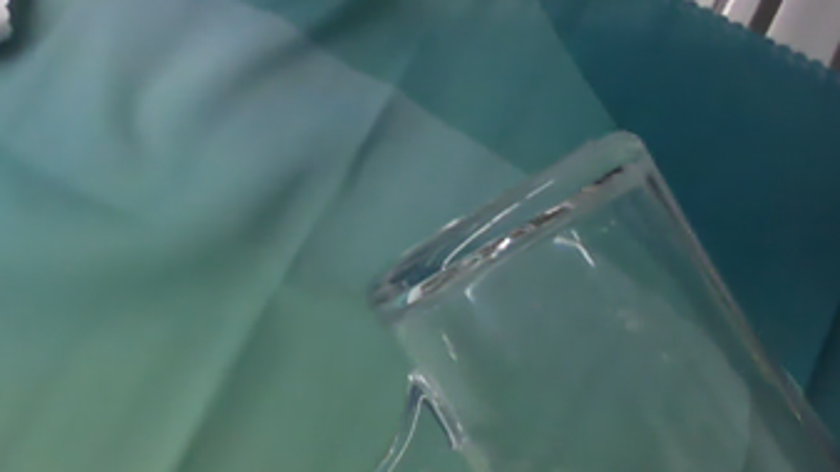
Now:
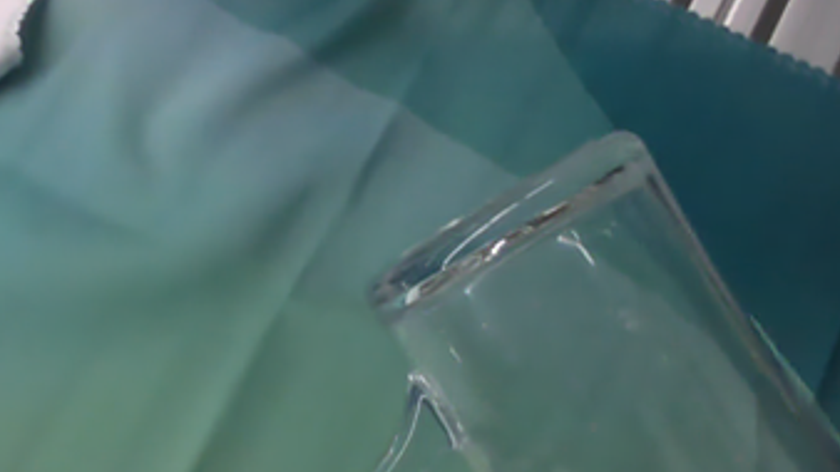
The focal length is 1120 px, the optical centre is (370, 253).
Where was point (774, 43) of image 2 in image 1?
[771, 34]
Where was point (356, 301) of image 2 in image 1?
[352, 292]
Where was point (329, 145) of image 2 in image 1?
[324, 128]
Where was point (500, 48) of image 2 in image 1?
[498, 32]
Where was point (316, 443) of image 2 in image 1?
[308, 429]
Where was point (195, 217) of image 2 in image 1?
[187, 198]
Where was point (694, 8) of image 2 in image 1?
out of view
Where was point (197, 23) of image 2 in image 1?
out of view
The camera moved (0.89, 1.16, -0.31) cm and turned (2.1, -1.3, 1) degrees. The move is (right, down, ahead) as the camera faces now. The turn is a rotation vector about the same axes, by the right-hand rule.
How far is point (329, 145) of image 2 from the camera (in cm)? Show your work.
Same point in image 1: (324, 128)
Lens distortion: small
Without the rotation = (324, 128) rotated by (-2.1, 1.3, -1) degrees = (348, 170)
Disparity in y = 170 - 145 = 25 px
Pixels from centre = 170 - 253 = -83 px
Depth = (focal length * move down - pixels from centre * move ahead) / disparity = (1120 * 1.16 - (-83) * (-0.31)) / 25 = (1299.2 - 25.73) / 25 = 1273.47 / 25 = 50.9 cm
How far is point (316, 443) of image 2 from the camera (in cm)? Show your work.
Same point in image 1: (308, 429)
Lens distortion: small
Without the rotation = (308, 429) rotated by (-2.1, 1.3, -1) degrees = (337, 472)
Disparity in y = 472 - 443 = 29 px
Pixels from centre = 472 - 253 = 219 px
Depth = (focal length * move down - pixels from centre * move ahead) / disparity = (1120 * 1.16 - 219 * (-0.31)) / 29 = (1299.2 - (-67.89)) / 29 = 1367.09 / 29 = 47.1 cm
